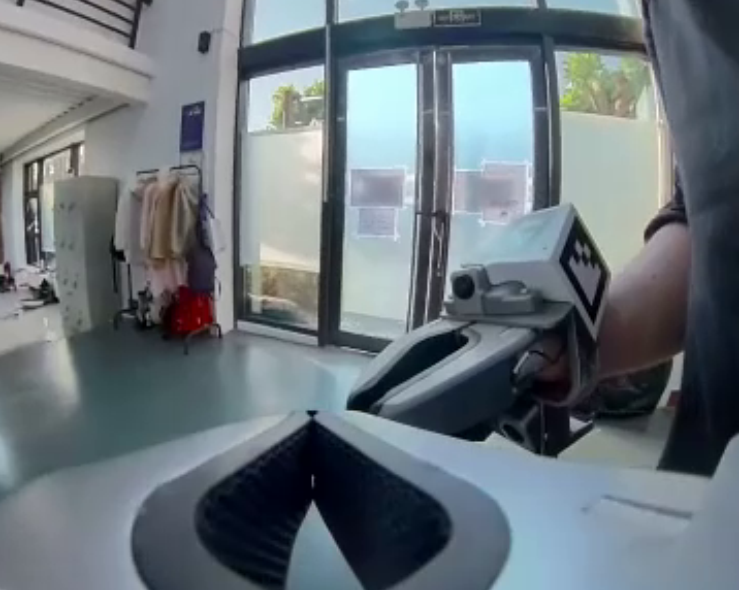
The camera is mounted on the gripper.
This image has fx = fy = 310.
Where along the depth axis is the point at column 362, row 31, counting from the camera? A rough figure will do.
From the viewpoint of this photo, the point at column 362, row 31 is 2.0 meters away.
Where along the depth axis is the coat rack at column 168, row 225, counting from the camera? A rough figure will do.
From the viewpoint of this photo, the coat rack at column 168, row 225 is 2.1 meters away.
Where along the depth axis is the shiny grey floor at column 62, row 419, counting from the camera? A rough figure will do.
From the viewpoint of this photo, the shiny grey floor at column 62, row 419 is 1.2 meters away.
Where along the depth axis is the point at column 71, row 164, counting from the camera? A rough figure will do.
From the viewpoint of this photo, the point at column 71, row 164 is 3.1 meters away.
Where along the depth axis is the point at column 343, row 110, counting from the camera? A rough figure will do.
From the viewpoint of this photo, the point at column 343, row 110 is 2.3 meters away.
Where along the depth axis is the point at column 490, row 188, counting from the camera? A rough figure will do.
From the viewpoint of this photo, the point at column 490, row 188 is 2.2 meters away.
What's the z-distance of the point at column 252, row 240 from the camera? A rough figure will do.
Looking through the camera, the point at column 252, row 240 is about 2.7 meters away.
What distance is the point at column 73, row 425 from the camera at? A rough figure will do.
The range from the camera to the point at column 73, row 425 is 1.2 meters.
